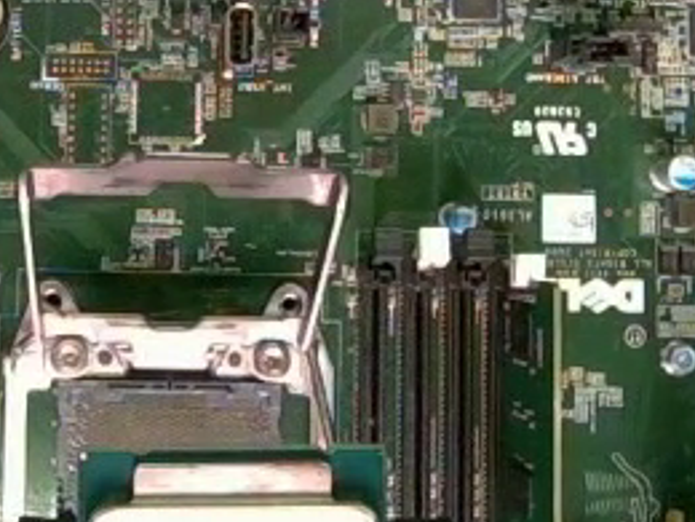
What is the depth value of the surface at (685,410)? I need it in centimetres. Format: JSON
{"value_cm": 27.1}
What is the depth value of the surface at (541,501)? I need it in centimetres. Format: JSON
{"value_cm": 23.6}
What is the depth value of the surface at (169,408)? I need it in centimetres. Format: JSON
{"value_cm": 24.4}
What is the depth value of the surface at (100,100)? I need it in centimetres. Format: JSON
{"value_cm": 24.2}
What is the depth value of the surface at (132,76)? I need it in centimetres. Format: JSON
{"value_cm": 24.4}
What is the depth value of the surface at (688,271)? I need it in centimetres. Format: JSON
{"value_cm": 26.9}
